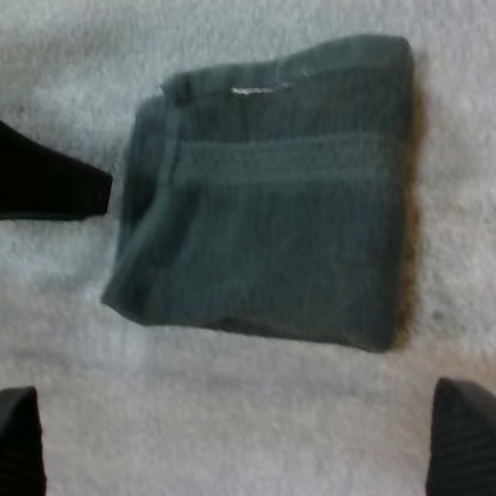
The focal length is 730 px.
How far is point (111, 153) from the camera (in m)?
0.446
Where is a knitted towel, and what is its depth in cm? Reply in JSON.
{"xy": [263, 219], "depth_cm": 36.9}
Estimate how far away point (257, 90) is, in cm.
39.0
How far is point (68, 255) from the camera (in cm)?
44.8
